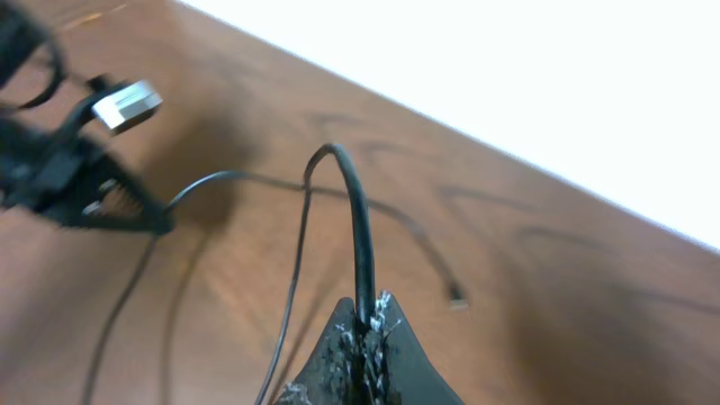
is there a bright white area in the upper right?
yes, the upper right is bright white.
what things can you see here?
black cables, a silver-tipped connector, dark gripper parts, a brown surface
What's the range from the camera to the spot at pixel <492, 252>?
37.1 cm.
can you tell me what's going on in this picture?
a dark gripper at the bottom is at a looping black cable over a brown surface, with another dark mechanical part and a silver-tipped connector blurred on the left.
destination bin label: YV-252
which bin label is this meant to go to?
YV-252
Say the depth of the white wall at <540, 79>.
36.9 cm.
